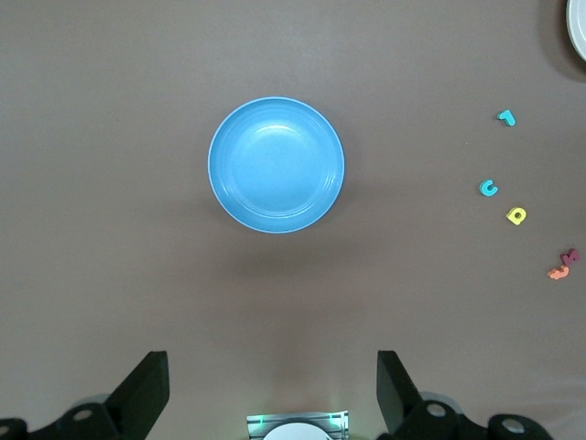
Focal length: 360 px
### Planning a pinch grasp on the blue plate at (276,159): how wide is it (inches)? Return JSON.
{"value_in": 7.7}

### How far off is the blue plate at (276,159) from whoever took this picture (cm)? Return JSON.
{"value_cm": 52.7}

